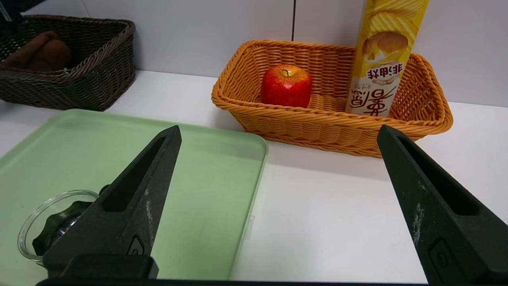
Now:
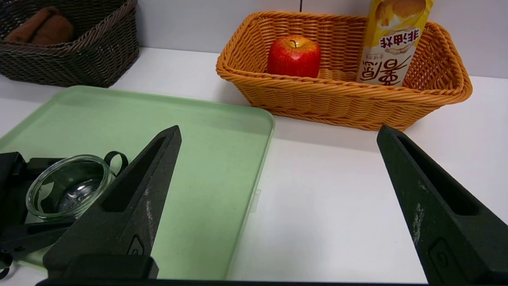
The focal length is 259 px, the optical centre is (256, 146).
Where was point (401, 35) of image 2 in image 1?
[387, 68]
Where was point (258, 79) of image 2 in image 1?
[253, 109]
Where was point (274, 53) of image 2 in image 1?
[267, 81]
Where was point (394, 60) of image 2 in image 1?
[381, 90]
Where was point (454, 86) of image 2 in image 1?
[436, 117]
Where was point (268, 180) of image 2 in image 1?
[261, 206]
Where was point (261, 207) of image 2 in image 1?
[255, 234]
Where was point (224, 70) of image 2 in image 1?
[219, 99]
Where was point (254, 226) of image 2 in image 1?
[248, 253]
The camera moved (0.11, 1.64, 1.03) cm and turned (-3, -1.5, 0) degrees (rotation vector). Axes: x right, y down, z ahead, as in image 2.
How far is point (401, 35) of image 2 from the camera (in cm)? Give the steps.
In image 1: (387, 68)
Lens distortion: small
Corrected for the turn = (387, 68) rotated by (3, 1.5, 0) degrees = (398, 52)
Disparity in y = 52 - 35 = 17 px
Pixels from centre = 52 - 146 = -94 px
Depth = (focal length * move down - pixels from centre * move ahead) / disparity = (259 * 1.64 - (-94) * 1.03) / 17 = (424.76 - (-96.82)) / 17 = 521.58 / 17 = 30.7 cm
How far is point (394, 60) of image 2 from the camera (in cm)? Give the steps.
In image 1: (381, 90)
Lens distortion: small
Corrected for the turn = (381, 90) rotated by (3, 1.5, 0) degrees = (391, 75)
Disparity in y = 75 - 60 = 15 px
Pixels from centre = 75 - 146 = -71 px
Depth = (focal length * move down - pixels from centre * move ahead) / disparity = (259 * 1.64 - (-71) * 1.03) / 15 = (424.76 - (-73.13)) / 15 = 497.89 / 15 = 33.2 cm
